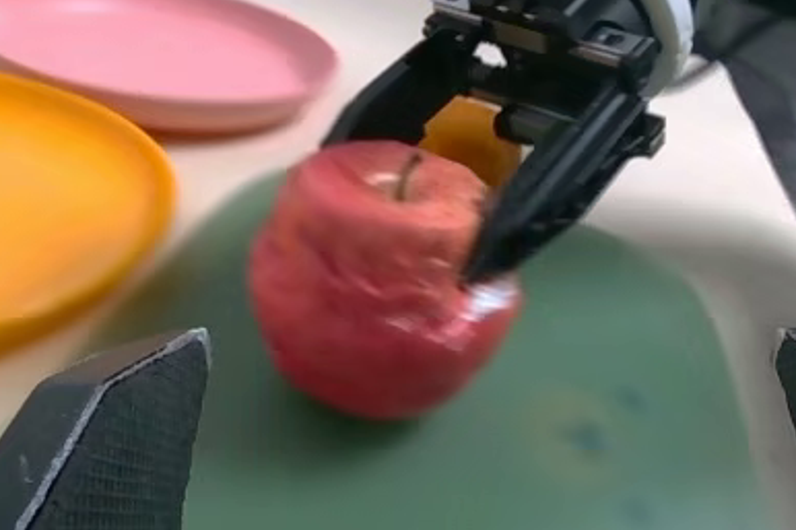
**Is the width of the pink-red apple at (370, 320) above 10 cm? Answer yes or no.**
No.

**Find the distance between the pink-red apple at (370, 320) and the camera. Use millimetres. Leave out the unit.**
220

